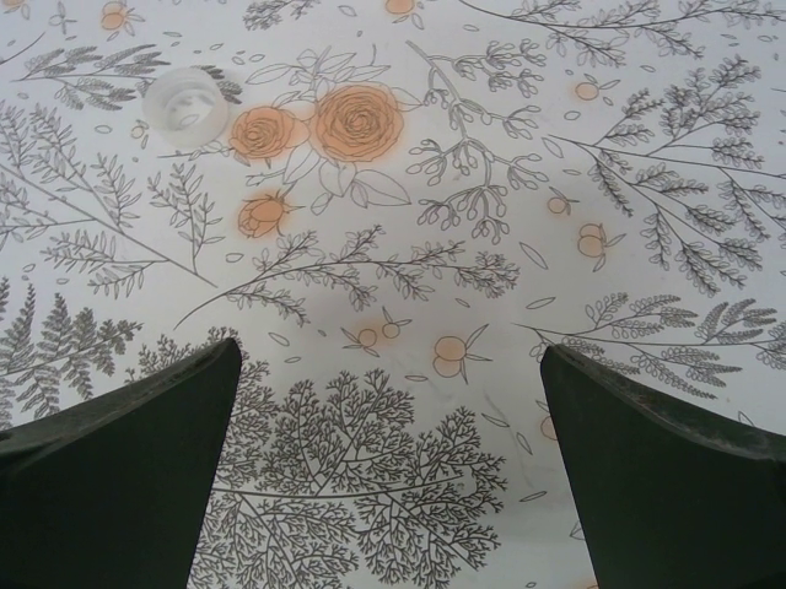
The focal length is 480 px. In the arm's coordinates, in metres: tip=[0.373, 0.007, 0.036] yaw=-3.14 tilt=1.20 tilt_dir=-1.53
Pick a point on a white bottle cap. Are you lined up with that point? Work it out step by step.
White bottle cap: at (184, 104)
Where the gripper would land, going straight down: (397, 369)
Error right in the image: about -0.096 m
Error up in the image: about 0.118 m
Image right, in the arm's axes = (cos(yaw), sin(yaw)) = (cos(-3.14), sin(-3.14)) = (-1.000, -0.002)
Image up, in the arm's axes = (-sin(yaw), cos(yaw)) = (0.002, -1.000)
Move = error right * image right + error up * image up = -0.096 * (-1.000, -0.002) + 0.118 * (0.002, -1.000) = (0.096, -0.118) m
Target = tip + move = (0.373, 0.007) + (0.096, -0.118) = (0.469, -0.111) m
Length of the move = sqrt(0.096^2 + (-0.118)^2) = 0.152 m
Lined up (within 0.02 m)? 0.152 >= 0.02, so no
